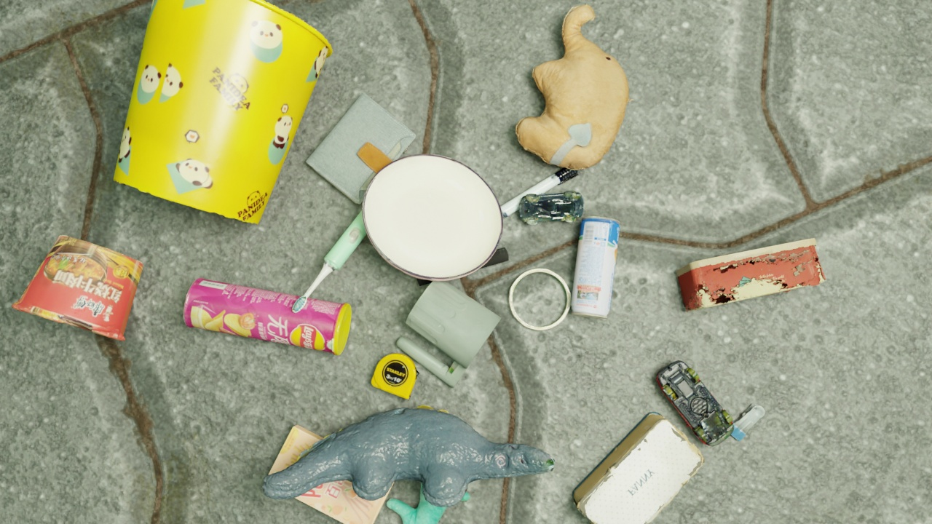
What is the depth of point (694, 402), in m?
0.874
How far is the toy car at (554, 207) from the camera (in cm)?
92.8
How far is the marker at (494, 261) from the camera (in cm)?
93.2
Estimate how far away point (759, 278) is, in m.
0.850
